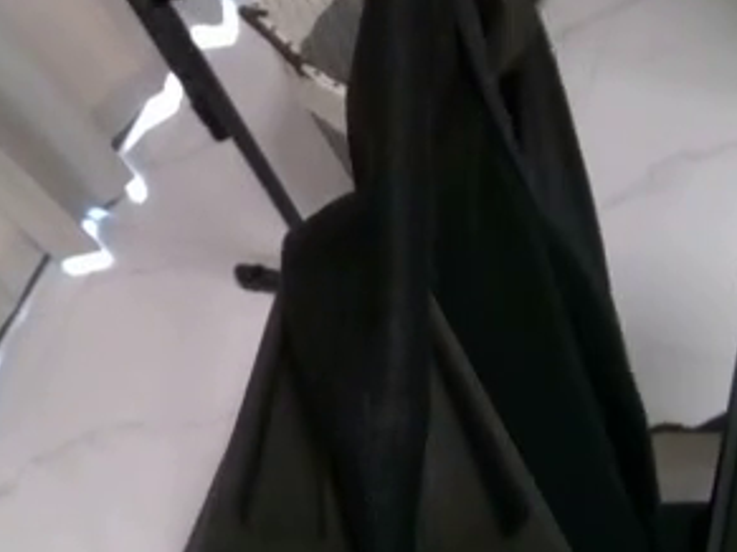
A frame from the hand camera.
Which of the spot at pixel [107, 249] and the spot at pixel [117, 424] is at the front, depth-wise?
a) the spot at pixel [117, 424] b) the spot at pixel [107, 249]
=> a
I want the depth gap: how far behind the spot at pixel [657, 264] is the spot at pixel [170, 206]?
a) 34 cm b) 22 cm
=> a
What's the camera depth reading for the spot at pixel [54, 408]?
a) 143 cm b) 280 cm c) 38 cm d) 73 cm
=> a
